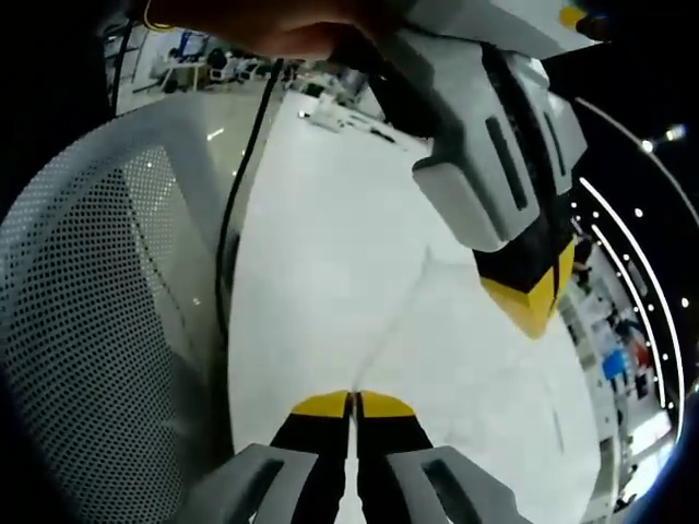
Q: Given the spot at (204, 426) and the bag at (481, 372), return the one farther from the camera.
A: The bag at (481, 372).
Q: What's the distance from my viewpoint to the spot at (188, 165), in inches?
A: 6.0in.
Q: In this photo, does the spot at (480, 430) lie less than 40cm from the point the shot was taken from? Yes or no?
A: Yes.
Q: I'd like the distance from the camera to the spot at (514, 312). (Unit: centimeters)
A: 8.2cm.
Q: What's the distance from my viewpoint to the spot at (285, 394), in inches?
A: 6.3in.
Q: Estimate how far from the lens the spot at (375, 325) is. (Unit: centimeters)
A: 24.5cm.
